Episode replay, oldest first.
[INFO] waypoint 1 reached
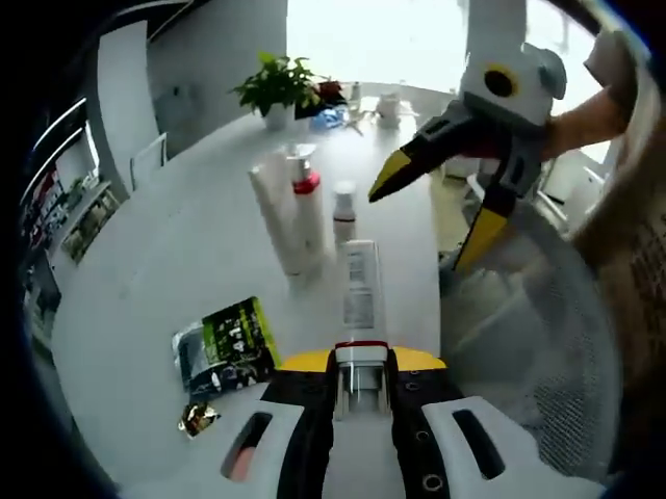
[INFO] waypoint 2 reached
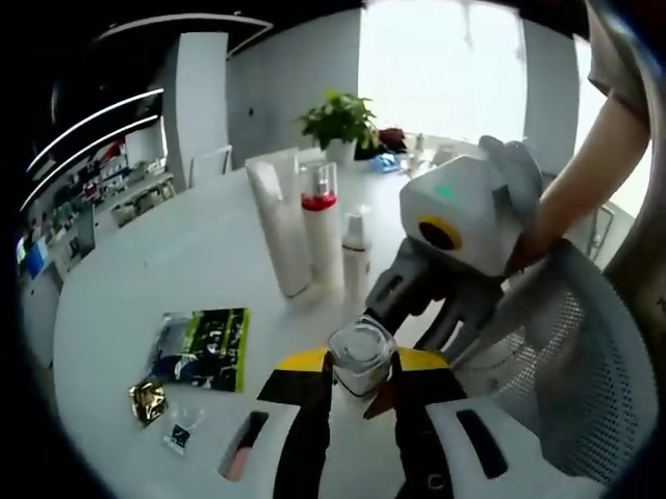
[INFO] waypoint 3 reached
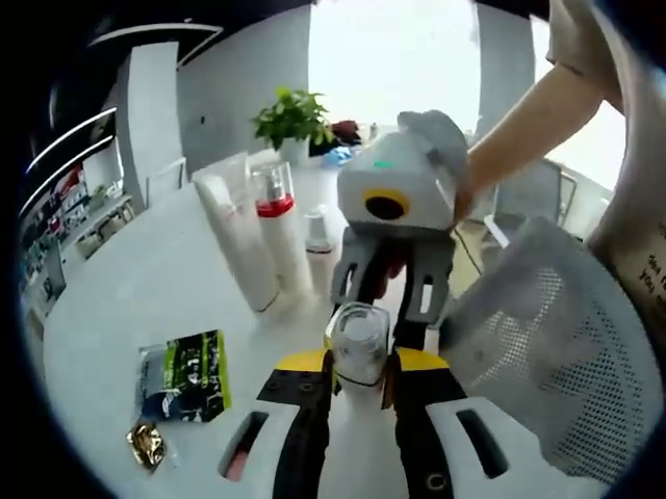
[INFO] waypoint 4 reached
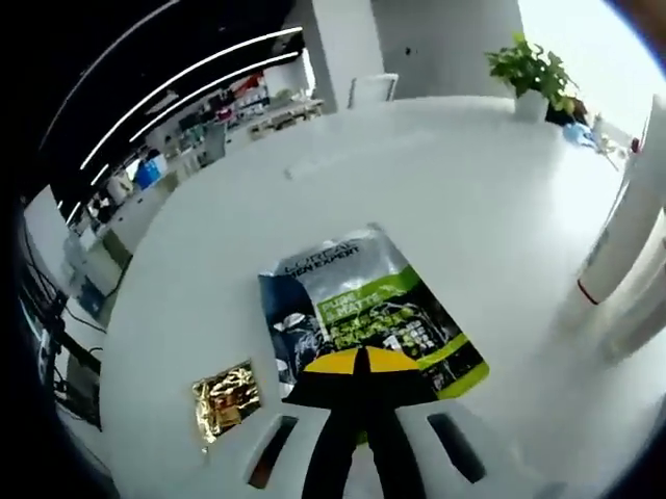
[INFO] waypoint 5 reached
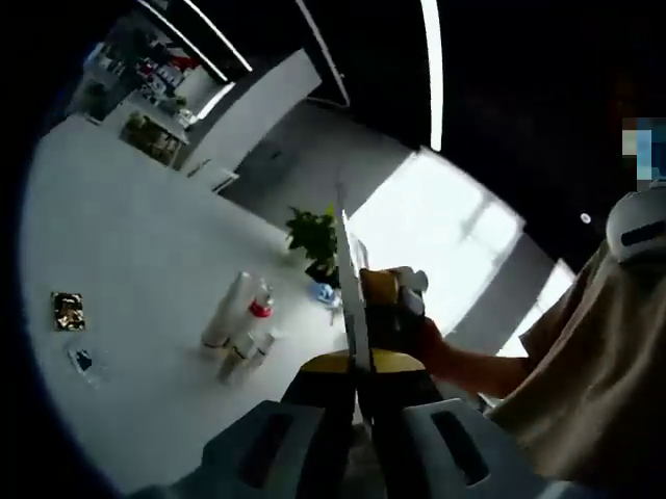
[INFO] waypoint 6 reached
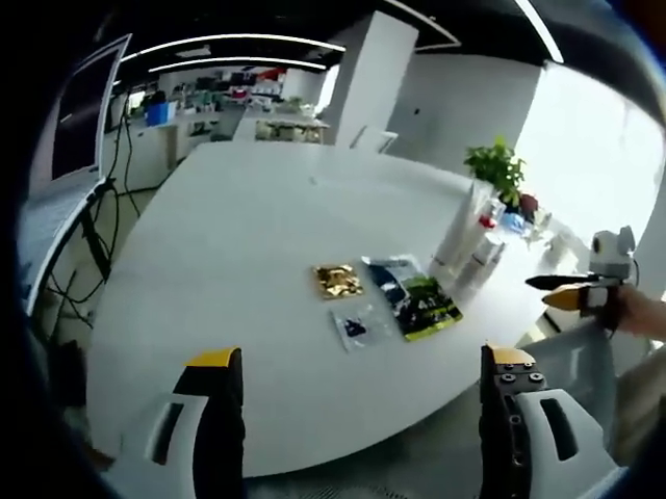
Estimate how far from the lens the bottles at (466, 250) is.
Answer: Depth: 0.360m.
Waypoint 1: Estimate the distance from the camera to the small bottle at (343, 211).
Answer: 0.255m from the camera.
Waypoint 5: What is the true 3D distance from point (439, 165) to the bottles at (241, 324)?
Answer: I get 2.897m.
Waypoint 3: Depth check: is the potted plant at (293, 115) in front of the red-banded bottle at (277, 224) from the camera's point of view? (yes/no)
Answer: No
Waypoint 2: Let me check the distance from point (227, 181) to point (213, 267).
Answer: Straight line: 0.708m.
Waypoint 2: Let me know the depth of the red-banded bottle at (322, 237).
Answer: I'd say 0.247m.
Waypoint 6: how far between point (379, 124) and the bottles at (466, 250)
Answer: 2.862m or so.
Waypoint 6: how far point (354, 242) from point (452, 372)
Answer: It's about 0.272m.
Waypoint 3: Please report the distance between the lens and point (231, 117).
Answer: It's 1.991m away.
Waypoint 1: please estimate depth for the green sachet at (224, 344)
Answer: Roughly 0.231m from the viewpoint.
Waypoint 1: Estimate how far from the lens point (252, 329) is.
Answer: I'd estimate 0.251m.
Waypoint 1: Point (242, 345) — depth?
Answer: Maybe 0.233m.
